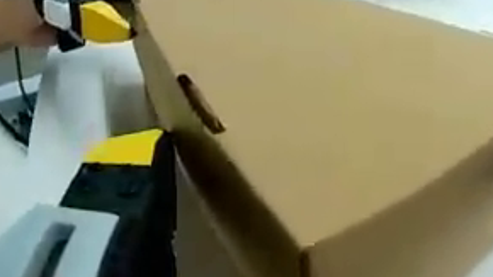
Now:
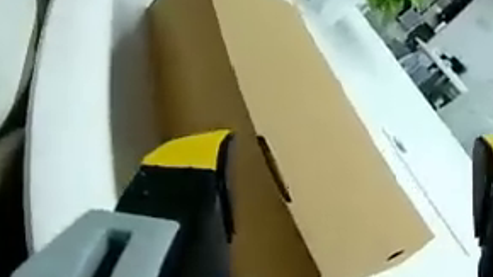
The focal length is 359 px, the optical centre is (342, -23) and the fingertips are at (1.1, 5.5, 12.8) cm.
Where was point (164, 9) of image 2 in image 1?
[145, 79]
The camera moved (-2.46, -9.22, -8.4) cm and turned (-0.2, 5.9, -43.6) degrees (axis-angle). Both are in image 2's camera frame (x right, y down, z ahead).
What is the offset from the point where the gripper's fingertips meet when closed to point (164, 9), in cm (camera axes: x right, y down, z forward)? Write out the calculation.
Same point in image 1: (145, 79)
Lens distortion: too large to triangulate
Depth ≈ 30.8 cm
Right of the camera ≈ -16.8 cm
Down from the camera ≈ 3.0 cm
From the fingertips = (right, down, depth) − fingertips = (-16.8, 3.0, 30.8) − (1.1, 5.5, 12.8) = (-17.9, -2.5, 18.0) cm
Would closing now pinch that exact spot? no
